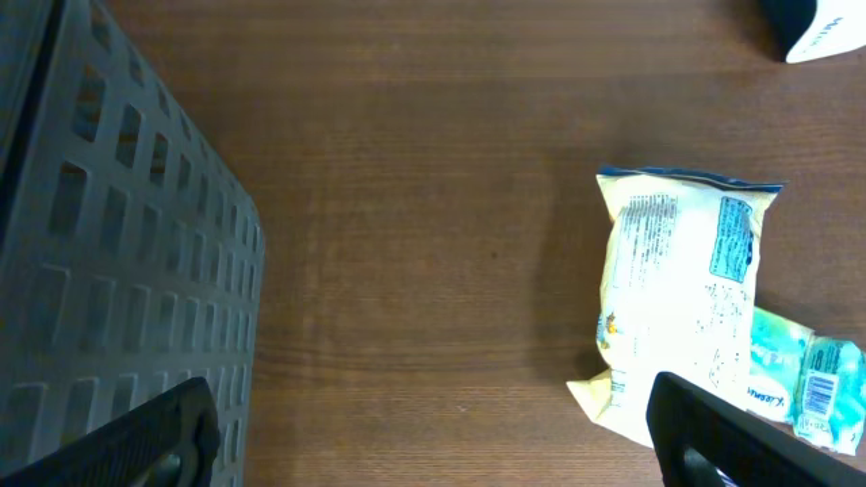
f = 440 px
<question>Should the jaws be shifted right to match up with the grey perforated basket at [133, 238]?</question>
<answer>No.</answer>
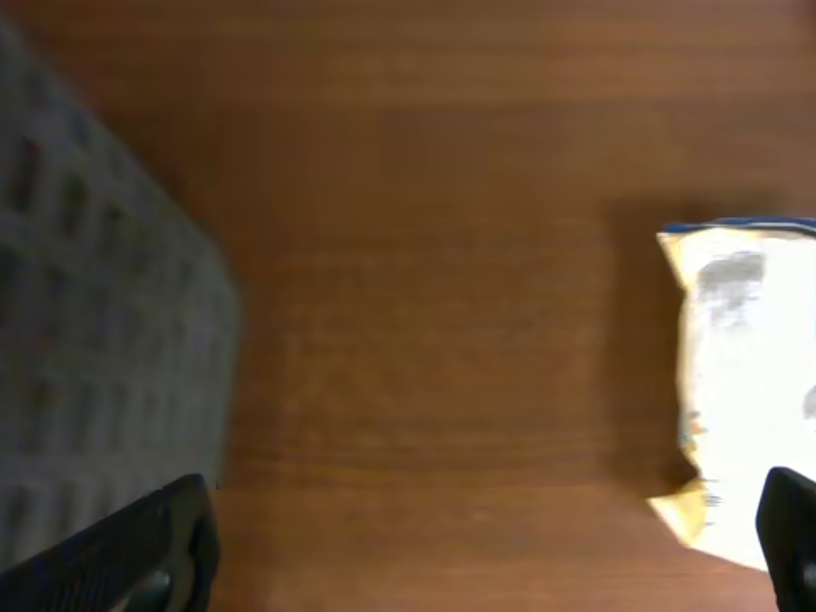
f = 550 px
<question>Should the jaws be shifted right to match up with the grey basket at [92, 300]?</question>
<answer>No.</answer>
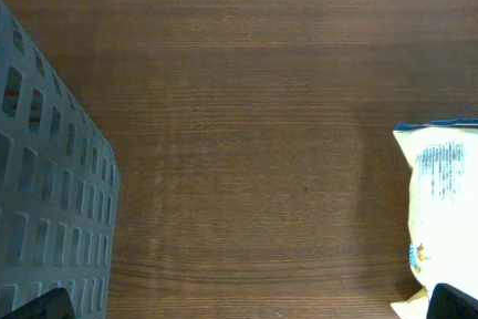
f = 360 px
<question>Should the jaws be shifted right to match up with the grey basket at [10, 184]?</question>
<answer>No.</answer>
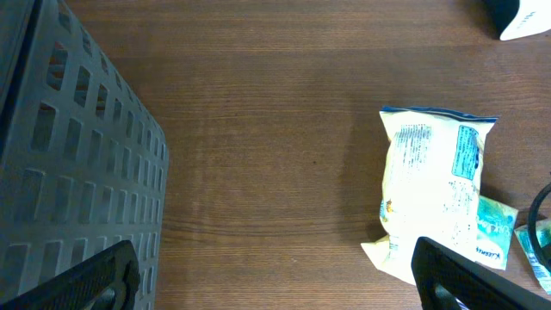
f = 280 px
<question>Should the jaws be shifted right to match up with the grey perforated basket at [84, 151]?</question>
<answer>No.</answer>
